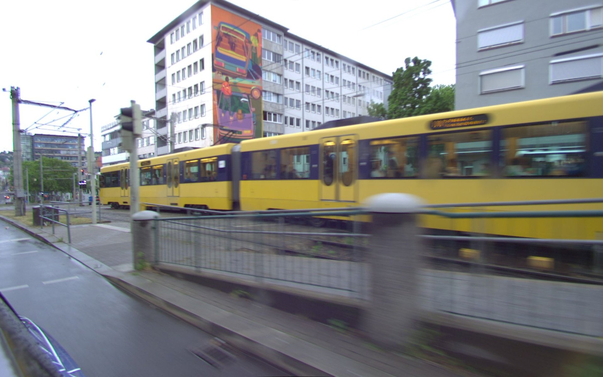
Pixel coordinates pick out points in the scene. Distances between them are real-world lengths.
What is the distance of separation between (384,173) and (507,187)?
10.2 feet

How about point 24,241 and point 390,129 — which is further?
point 24,241

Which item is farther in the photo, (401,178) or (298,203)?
(298,203)

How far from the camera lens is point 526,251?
7.59 metres

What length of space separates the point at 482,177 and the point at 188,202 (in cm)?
1351

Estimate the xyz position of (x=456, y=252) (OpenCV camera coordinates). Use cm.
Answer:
(421, 165, 824)

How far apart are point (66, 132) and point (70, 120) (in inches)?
50.1

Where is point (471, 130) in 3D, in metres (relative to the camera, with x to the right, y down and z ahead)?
(4.26, -1.35, 7.62)

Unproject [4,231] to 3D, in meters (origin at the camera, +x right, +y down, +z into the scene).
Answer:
(-13.58, 1.99, 14.57)

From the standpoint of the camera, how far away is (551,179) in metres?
6.64

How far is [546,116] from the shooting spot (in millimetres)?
6696

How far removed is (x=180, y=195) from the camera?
17059 millimetres

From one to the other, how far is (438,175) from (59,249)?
34.2 feet

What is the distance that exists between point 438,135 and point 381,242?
3565 mm

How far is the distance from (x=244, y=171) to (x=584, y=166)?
36.1 ft

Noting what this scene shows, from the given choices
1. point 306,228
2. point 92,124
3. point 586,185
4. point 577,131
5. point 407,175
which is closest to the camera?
point 586,185

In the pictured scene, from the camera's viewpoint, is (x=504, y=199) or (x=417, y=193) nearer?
(x=504, y=199)

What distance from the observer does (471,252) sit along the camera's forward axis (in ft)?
26.3

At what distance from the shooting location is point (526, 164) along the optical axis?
730 cm

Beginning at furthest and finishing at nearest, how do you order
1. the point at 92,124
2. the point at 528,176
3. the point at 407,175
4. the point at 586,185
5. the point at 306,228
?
the point at 92,124, the point at 306,228, the point at 407,175, the point at 528,176, the point at 586,185

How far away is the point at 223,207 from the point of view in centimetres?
1443

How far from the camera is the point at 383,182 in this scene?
9.19m

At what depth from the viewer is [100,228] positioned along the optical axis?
45.2 feet
